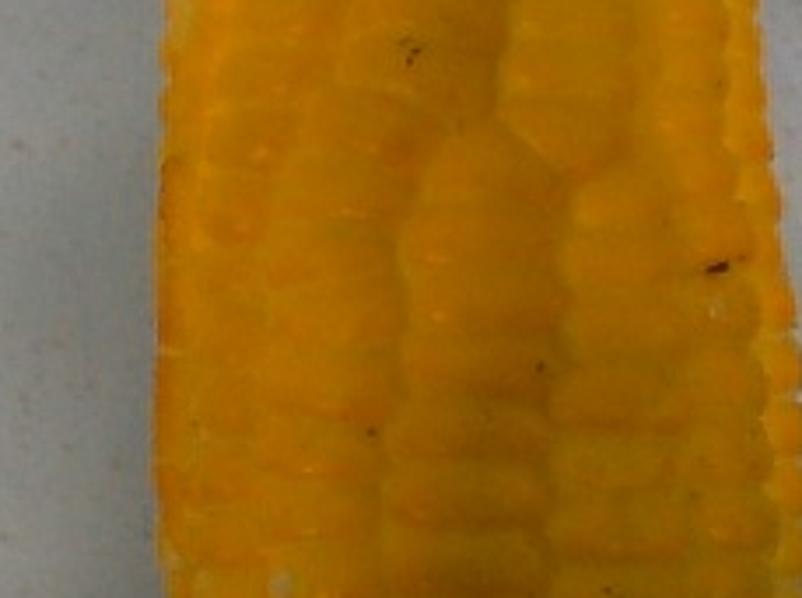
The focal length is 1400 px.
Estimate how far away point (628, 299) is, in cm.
7.8
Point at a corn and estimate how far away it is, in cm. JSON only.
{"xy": [485, 431], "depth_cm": 7.8}
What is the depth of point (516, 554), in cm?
7.7
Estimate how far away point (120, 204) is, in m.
0.129
